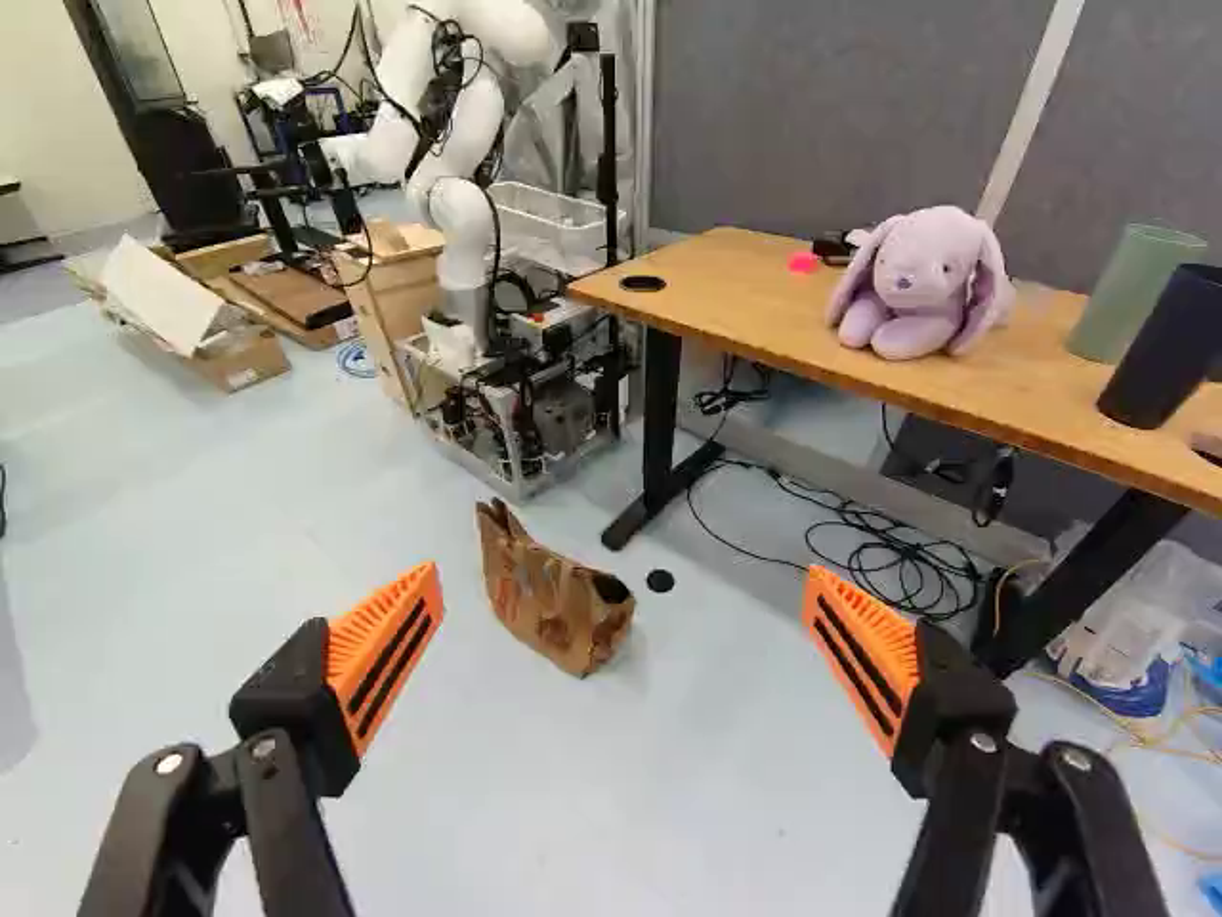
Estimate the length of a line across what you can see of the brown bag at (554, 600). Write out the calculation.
True size: about 35.6 cm
Opposite edges: (481, 552), (619, 644)
Size in pixels = sqrt((619 - 481)^2 + (644 - 552)^2) = 166 px
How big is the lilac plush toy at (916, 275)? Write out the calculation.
True size: about 18.2 cm
Opposite edges: (909, 213), (926, 355)
Size in pixels = sqrt((926 - 909)^2 + (355 - 213)^2) = 143 px
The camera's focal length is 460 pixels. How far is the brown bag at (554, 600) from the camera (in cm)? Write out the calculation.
Distance from the camera = focal length * true size / size in pixels = 460 * 35.6 / 166 = 98.7 cm
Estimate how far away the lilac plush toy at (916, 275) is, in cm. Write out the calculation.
Distance from the camera = focal length * true size / size in pixels = 460 * 18.2 / 143 = 58.5 cm
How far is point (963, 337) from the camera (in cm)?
60.5
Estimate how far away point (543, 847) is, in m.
0.78
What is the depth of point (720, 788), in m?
0.84
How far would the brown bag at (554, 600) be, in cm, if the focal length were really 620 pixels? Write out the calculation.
Distance from the camera = focal length * true size / size in pixels = 620 * 35.6 / 166 = 133.0 cm
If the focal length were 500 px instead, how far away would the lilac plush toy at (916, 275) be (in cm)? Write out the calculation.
Distance from the camera = focal length * true size / size in pixels = 500 * 18.2 / 143 = 63.6 cm
